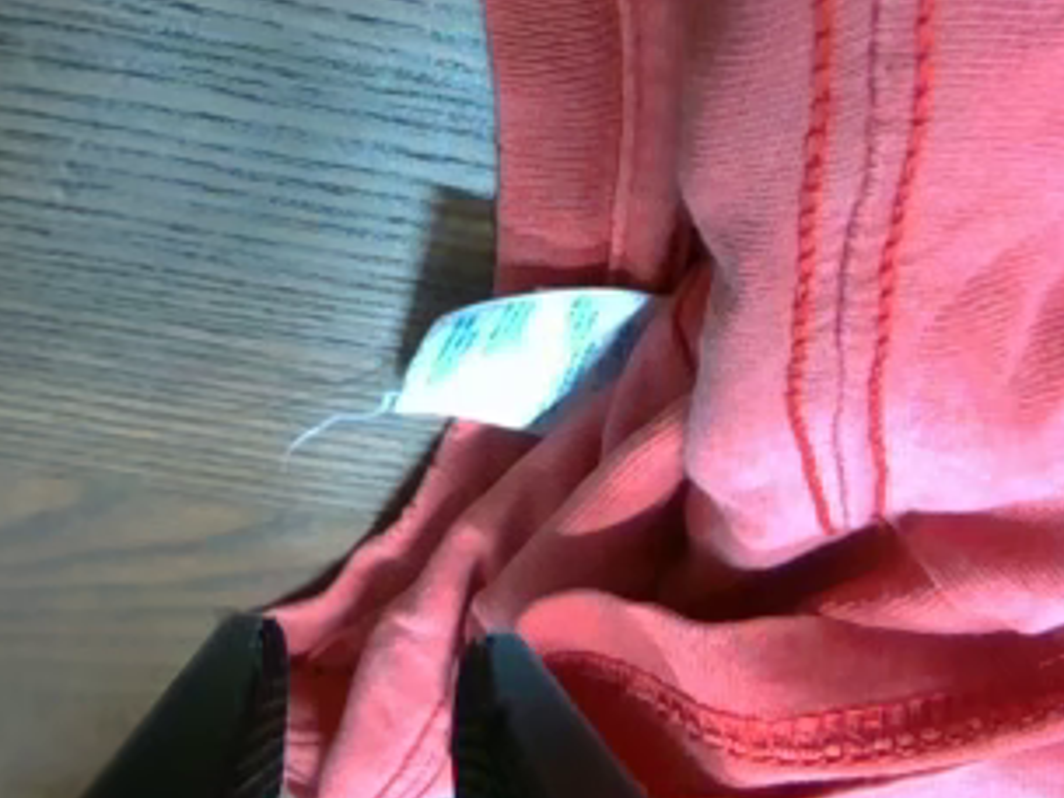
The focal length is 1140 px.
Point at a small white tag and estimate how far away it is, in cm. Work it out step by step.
Pixel: (526, 351)
Edge pixels: (408, 368), (625, 355)
Apparent size = sqrt((625 - 408)**2 + (368 - 355)**2) = 217 px
Physical size ~ 3.0 cm
Distance from the camera = focal length * physical size / apparent size = 1140 * 3.0 / 217 = 15.8 cm
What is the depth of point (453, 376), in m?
0.160
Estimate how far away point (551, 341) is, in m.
0.150
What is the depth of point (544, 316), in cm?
14.7
